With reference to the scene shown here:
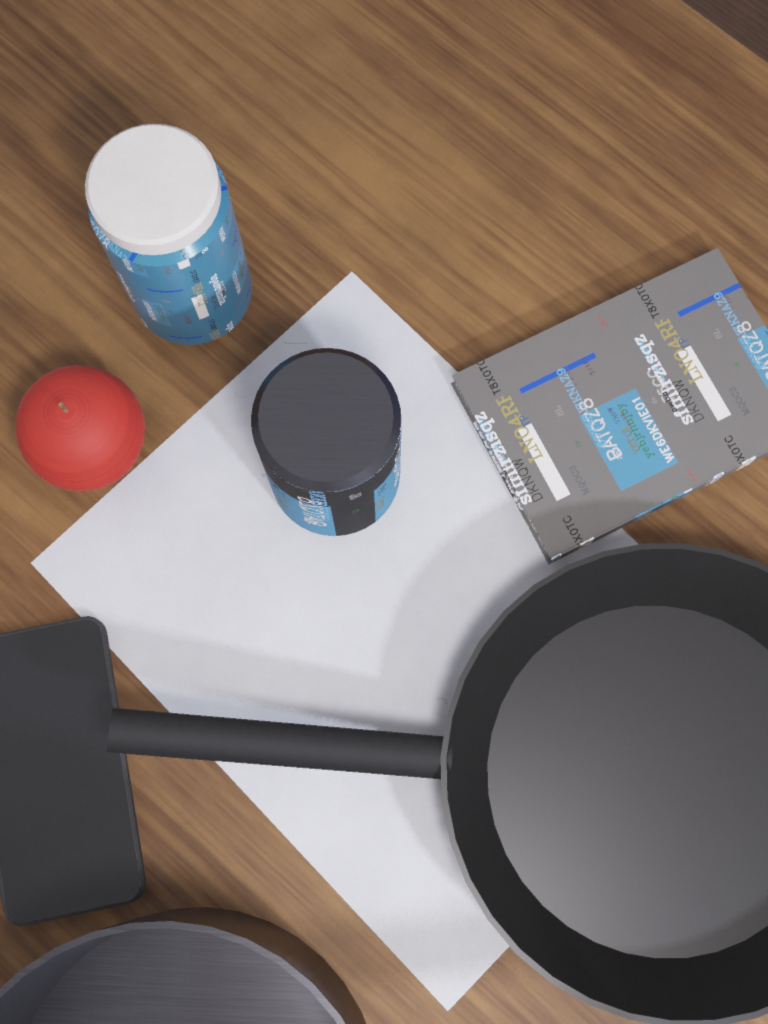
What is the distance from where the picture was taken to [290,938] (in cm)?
62.9

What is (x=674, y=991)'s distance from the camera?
62.1 centimetres

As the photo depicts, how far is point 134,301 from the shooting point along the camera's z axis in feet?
2.25

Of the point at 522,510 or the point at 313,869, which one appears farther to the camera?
the point at 522,510

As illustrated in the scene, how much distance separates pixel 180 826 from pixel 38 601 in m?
0.15

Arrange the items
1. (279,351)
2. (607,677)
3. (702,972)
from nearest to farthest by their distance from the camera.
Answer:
1. (702,972)
2. (607,677)
3. (279,351)

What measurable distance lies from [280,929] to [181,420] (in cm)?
28.8

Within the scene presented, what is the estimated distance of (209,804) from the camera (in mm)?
669

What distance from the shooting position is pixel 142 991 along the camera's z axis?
2.112 ft

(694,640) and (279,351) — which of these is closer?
(694,640)

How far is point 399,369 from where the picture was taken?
725 millimetres

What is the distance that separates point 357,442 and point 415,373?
136 millimetres

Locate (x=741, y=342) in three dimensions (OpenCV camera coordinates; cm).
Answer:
(20.6, -9.8, 71.2)

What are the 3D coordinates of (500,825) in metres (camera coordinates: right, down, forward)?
(0.062, 0.167, 0.662)

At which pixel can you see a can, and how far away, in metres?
[329,440], 0.601 metres

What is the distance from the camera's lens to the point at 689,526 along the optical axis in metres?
0.70

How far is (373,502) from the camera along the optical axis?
0.65m

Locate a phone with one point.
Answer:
[63,777]

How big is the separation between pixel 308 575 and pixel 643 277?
0.27 m
